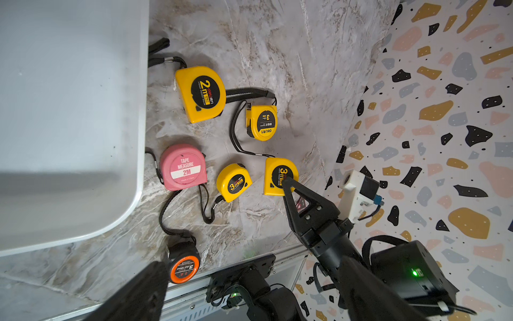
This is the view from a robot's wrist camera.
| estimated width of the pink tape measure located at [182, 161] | 5.7 cm |
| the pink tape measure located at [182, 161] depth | 24.0 cm |
